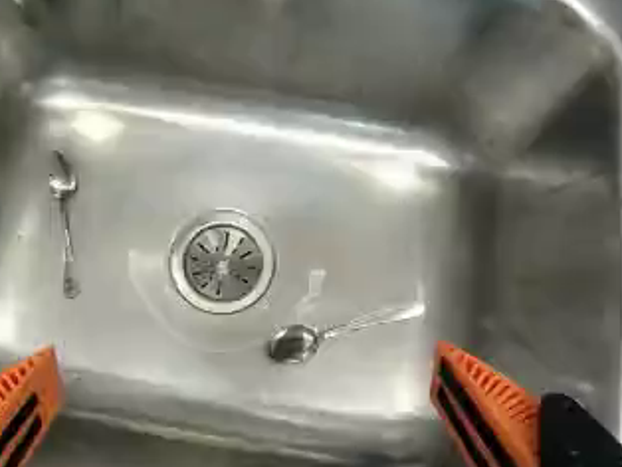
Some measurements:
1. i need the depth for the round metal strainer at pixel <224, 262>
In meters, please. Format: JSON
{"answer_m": 0.506}
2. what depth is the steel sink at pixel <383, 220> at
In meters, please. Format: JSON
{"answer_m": 0.535}
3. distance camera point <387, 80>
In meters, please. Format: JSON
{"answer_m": 0.481}
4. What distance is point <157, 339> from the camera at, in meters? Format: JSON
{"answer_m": 0.476}
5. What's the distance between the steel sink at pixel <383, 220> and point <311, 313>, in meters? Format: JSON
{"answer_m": 0.129}
